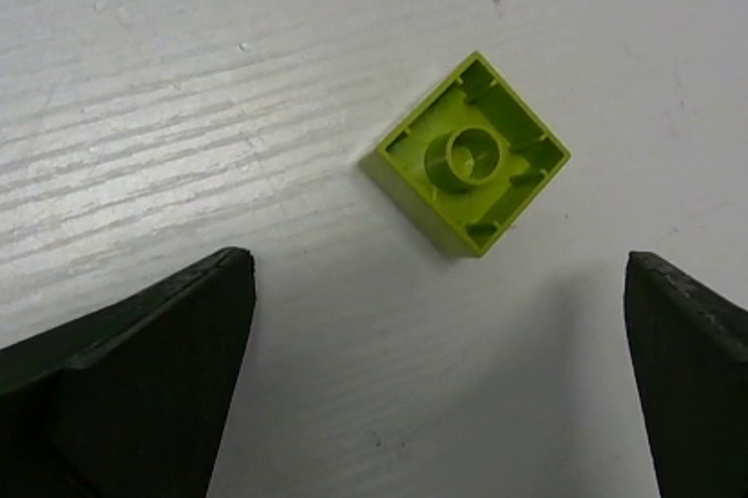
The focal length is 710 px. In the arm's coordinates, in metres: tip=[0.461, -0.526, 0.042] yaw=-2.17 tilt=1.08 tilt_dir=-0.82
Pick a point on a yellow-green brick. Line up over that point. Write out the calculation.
Yellow-green brick: at (471, 154)
Where the gripper would land: (410, 271)
Offset right in the image: about 0.011 m
Offset up in the image: about 0.025 m
Image right, in the arm's axes = (cos(yaw), sin(yaw)) = (cos(-2.17), sin(-2.17)) = (-0.564, -0.826)
Image up, in the arm's axes = (-sin(yaw), cos(yaw)) = (0.826, -0.564)
Move = offset right * image right + offset up * image up = 0.011 * (-0.564, -0.826) + 0.025 * (0.826, -0.564) = (0.014, -0.023) m
Target = tip + move = (0.461, -0.526) + (0.014, -0.023) = (0.475, -0.549) m
Length of the move = sqrt(0.014^2 + (-0.023)^2) = 0.027 m
Lined up to begin with (within 0.02 m)? 0.027 >= 0.02, so no
